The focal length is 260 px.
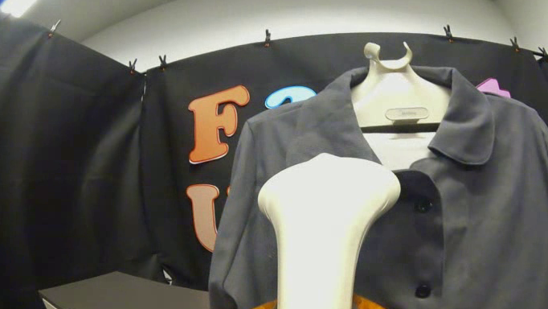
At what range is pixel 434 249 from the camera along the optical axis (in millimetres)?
183

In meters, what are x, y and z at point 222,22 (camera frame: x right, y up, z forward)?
(-0.333, 0.902, 1.369)

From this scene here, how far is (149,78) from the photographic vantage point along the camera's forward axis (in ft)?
4.238

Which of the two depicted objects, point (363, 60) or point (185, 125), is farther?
point (185, 125)

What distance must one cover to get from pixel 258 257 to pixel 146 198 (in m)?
1.090

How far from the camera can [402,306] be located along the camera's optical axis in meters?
0.177

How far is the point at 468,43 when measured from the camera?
82.2 centimetres

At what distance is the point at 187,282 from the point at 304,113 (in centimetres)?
115.9

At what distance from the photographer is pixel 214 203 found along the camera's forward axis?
104.0 centimetres

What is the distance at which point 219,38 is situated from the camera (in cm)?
132.3

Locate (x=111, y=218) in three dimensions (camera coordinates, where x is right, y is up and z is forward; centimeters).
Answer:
(-72.0, -28.0, 95.8)

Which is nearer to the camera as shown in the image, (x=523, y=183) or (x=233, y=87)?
(x=523, y=183)

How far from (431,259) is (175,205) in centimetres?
112.4

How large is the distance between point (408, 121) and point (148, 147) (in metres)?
1.193

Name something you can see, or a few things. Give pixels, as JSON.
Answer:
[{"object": "hanger", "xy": [393, 95]}]

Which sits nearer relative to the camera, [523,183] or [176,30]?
[523,183]

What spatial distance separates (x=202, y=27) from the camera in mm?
1402

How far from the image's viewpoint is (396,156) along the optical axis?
0.759 ft
